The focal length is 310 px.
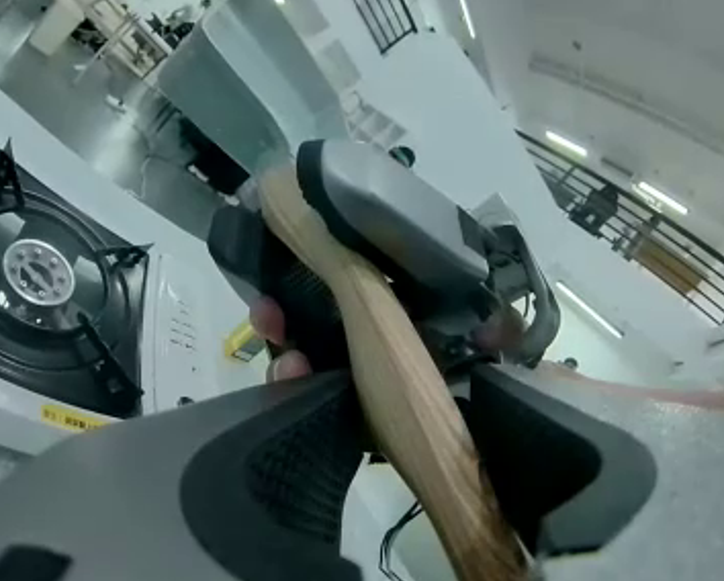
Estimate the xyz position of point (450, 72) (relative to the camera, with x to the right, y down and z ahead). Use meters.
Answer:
(1.075, -2.758, 3.194)

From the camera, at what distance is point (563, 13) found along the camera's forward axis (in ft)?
10.641

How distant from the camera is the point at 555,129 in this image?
6021 mm

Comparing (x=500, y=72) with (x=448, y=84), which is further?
(x=500, y=72)

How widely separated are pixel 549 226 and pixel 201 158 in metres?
3.488

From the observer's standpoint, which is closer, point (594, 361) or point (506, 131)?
point (506, 131)

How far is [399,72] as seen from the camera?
12.028ft

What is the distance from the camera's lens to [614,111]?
13.591 feet

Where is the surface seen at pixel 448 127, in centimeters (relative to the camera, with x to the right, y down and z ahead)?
(90.7, -173.3, 291.8)

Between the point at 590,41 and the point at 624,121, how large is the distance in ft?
5.941

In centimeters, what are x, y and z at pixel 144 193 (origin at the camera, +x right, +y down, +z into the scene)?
(-148.3, -57.1, 186.0)

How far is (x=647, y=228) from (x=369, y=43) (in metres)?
4.867

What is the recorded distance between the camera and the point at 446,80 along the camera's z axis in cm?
317.3

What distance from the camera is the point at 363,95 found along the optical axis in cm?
386.8

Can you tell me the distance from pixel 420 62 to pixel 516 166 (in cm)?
250.1

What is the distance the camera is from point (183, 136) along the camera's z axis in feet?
9.764

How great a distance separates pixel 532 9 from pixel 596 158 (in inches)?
149.13

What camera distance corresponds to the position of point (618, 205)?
332.2cm

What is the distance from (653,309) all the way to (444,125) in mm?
3686

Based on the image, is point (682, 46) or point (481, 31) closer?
point (682, 46)

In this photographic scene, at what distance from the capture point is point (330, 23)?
3.283 meters
